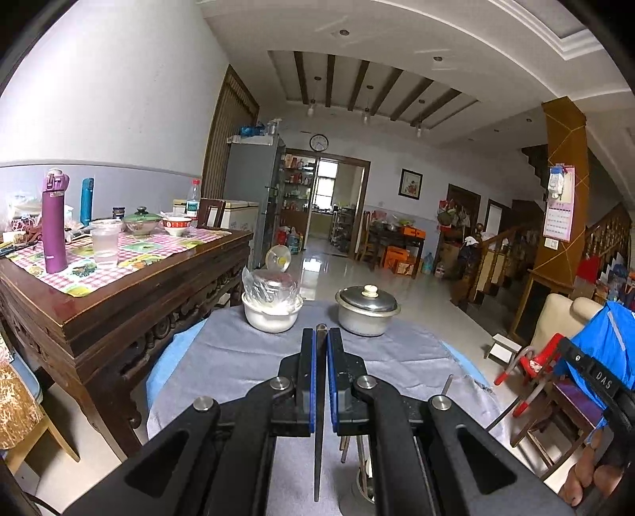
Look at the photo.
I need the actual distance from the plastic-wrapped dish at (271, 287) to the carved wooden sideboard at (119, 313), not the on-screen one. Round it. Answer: 16 inches
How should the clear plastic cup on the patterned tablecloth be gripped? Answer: Gently, keeping it upright
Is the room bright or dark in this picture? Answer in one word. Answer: Bright
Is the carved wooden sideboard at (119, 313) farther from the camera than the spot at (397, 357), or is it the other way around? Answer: the spot at (397, 357)
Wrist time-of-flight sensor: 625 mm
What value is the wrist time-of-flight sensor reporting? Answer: 625 mm
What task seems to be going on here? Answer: A gripper seems to be about to handle the dishes on the cloth-covered table.
